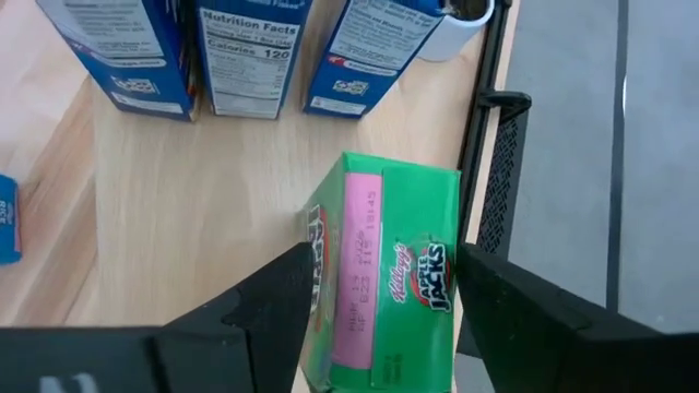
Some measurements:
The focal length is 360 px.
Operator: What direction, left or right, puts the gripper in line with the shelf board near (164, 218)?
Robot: left
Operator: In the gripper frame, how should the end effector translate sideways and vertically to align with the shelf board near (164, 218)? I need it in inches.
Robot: left 4.6; down 1.0
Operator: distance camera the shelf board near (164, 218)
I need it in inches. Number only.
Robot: 7.9
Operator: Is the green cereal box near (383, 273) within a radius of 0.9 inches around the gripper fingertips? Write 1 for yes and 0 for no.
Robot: 1
